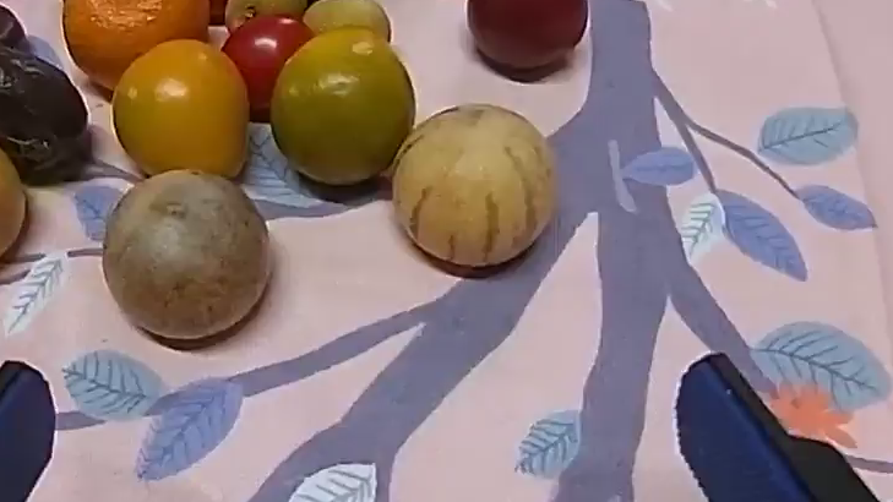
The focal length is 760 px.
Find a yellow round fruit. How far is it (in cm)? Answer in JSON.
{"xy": [183, 94], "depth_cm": 19.1}
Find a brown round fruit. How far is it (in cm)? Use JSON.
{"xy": [190, 260], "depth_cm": 16.0}
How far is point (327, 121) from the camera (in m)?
0.19
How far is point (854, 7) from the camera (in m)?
0.27
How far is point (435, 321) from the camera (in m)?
0.18
